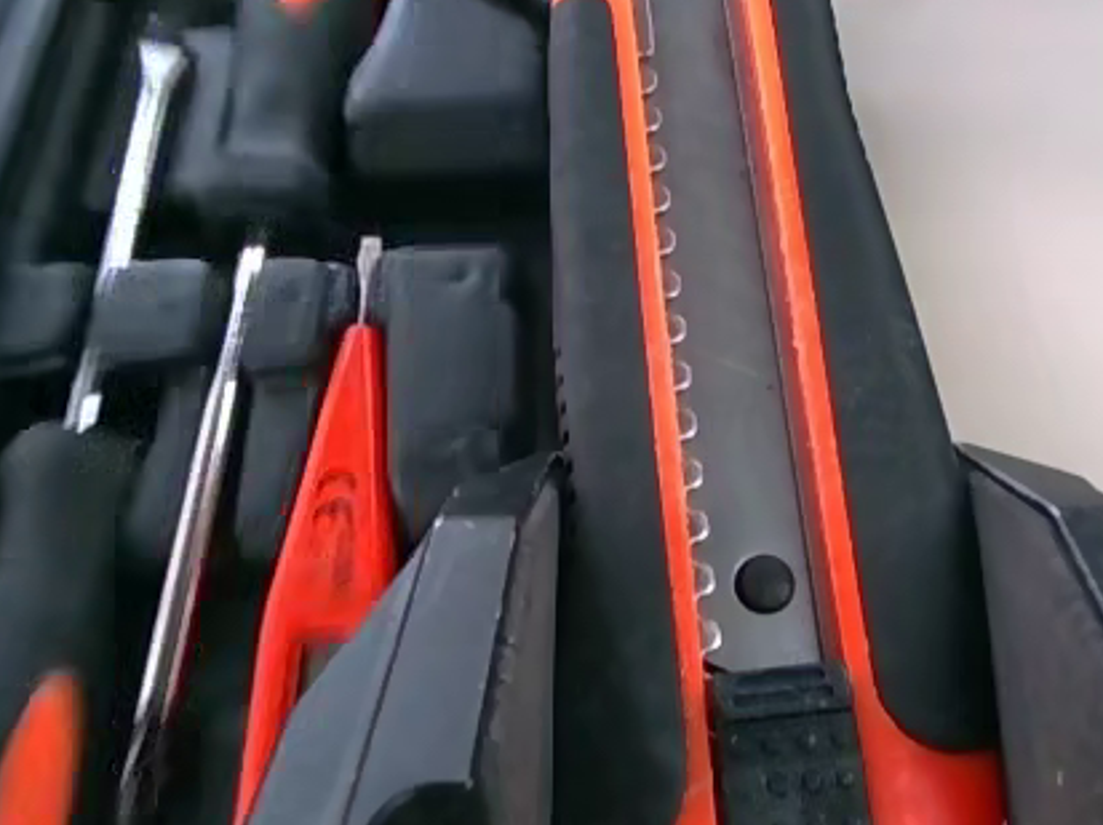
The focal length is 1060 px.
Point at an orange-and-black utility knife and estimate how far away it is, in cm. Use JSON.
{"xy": [781, 810], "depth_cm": 8.0}
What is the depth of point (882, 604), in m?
0.087
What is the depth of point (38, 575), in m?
0.139
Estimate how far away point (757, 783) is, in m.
0.081
